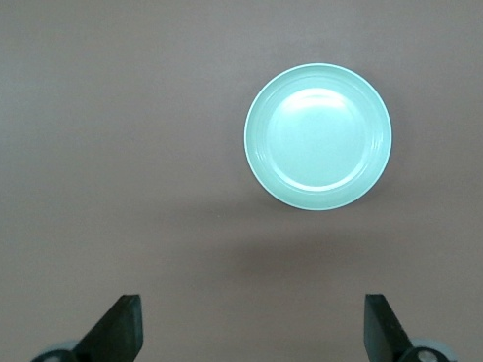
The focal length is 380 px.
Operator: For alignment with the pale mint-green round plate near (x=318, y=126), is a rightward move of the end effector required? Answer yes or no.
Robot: Yes
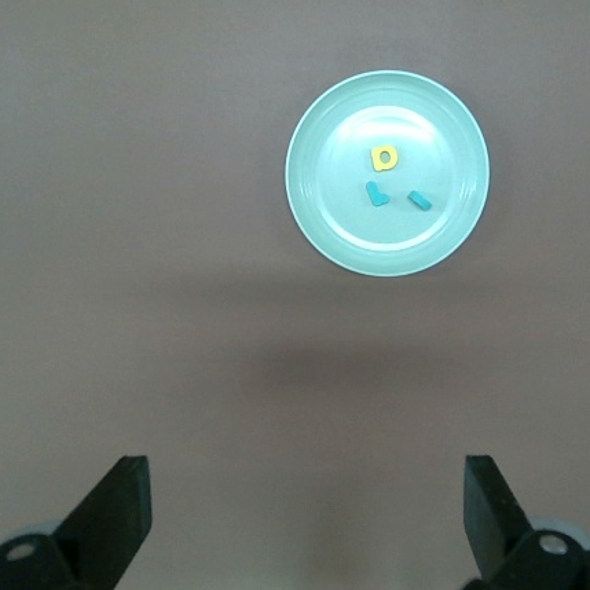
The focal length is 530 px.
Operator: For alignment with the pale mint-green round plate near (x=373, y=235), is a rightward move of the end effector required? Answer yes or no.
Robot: Yes
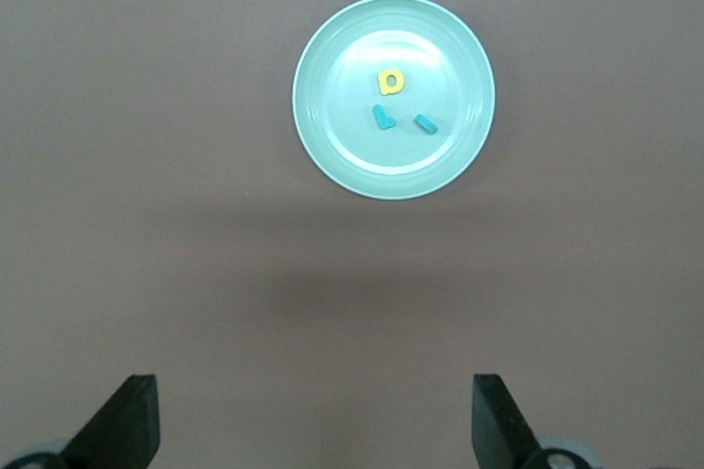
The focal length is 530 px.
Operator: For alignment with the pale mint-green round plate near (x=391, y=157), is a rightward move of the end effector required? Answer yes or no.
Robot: Yes
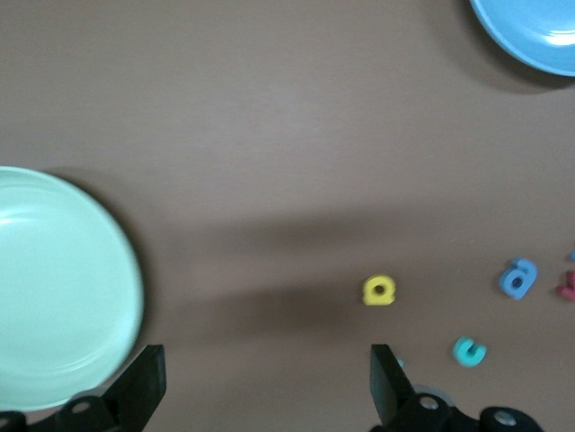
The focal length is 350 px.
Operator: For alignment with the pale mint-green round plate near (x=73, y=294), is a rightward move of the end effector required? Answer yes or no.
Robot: No
